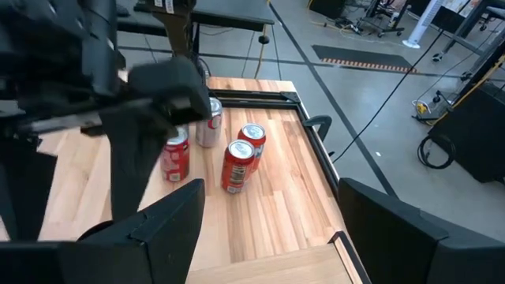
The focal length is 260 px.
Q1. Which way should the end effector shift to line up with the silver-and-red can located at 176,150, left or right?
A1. left

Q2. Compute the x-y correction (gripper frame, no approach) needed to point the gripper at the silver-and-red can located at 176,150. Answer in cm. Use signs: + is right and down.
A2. -16.2, 13.8

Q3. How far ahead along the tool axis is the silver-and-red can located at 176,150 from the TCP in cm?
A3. 38.5

